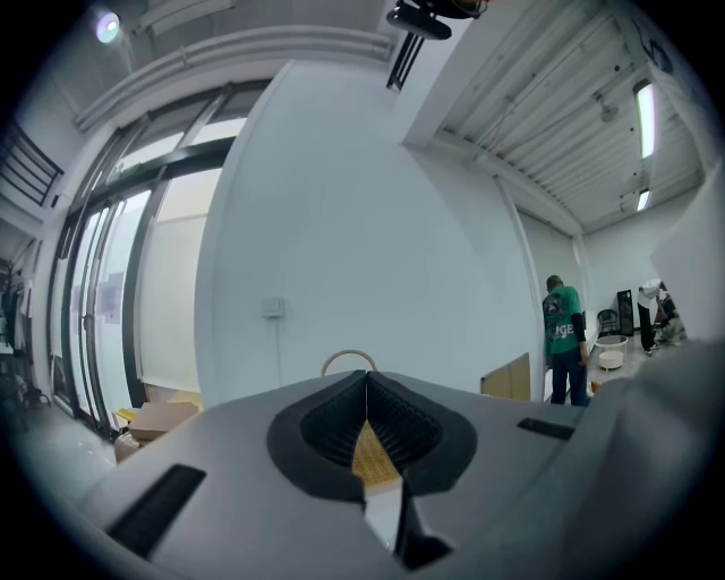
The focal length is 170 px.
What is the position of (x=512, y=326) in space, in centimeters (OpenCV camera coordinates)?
(106.9, 28.7, 100.8)

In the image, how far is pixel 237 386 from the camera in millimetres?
561

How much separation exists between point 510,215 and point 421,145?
3.543ft

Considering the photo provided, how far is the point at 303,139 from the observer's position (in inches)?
34.01

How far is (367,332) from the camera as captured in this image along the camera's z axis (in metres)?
0.744

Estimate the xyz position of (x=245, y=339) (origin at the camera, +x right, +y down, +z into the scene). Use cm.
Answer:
(-50.2, 21.6, 61.3)

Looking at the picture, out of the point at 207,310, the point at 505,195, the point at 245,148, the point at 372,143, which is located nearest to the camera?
the point at 207,310

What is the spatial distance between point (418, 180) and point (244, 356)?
138.1 centimetres

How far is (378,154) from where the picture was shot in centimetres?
97.6

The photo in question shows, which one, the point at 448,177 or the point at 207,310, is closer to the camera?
the point at 207,310

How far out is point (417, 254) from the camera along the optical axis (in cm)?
88.7

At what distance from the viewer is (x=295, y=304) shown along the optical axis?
693 mm

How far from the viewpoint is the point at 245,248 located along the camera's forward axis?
678 mm

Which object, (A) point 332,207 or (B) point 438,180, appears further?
(B) point 438,180

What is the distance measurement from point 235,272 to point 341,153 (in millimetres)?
917

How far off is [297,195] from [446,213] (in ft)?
2.992

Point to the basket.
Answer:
[372,455]

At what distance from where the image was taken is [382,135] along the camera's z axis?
1.036 metres

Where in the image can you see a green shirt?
[562,335]
